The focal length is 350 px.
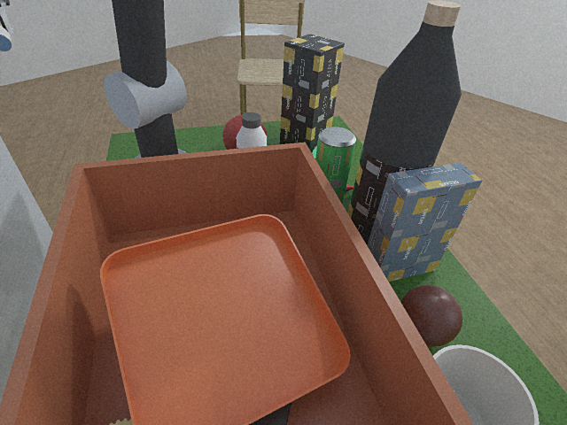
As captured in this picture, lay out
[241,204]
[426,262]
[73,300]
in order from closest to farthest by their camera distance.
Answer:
[73,300] → [426,262] → [241,204]

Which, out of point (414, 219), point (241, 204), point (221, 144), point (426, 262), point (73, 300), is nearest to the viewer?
point (73, 300)

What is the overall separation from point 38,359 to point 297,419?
0.748 feet

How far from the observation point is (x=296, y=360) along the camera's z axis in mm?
346

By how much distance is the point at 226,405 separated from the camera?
0.309 meters

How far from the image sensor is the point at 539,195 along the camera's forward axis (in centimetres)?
220.2

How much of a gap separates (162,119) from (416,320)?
43.8cm

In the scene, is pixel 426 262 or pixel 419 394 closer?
pixel 419 394

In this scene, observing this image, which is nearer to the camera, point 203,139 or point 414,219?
point 414,219

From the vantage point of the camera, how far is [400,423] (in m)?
0.310

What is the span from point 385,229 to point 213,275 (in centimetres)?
20.5

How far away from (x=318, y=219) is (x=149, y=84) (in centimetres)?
29.4

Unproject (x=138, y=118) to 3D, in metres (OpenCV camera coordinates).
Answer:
(-0.201, -0.131, 0.486)

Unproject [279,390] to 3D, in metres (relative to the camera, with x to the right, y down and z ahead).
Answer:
(-0.004, 0.166, 0.327)

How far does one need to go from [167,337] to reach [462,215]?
0.354 m

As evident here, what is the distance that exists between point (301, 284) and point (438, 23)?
0.968 feet

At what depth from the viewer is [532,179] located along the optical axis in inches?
91.85

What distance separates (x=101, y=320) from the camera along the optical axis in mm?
405

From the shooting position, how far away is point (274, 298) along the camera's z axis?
37.9 cm

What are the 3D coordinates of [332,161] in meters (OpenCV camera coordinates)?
(0.069, -0.072, 0.492)

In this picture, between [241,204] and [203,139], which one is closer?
[241,204]

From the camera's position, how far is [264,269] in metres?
0.397

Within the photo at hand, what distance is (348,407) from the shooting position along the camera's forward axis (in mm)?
347
